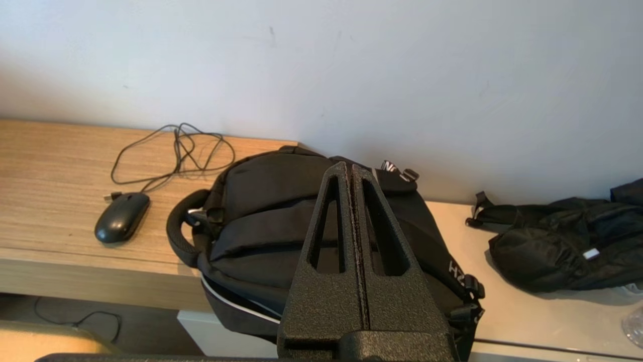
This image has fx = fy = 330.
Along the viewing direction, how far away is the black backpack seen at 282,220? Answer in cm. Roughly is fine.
46 cm

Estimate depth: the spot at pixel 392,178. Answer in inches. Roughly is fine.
26 in

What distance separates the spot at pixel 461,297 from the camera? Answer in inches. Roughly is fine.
21 in

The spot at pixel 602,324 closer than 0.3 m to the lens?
no

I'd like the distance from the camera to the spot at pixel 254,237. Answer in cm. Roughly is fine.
44 cm

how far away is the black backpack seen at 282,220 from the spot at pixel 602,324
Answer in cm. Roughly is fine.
69 cm

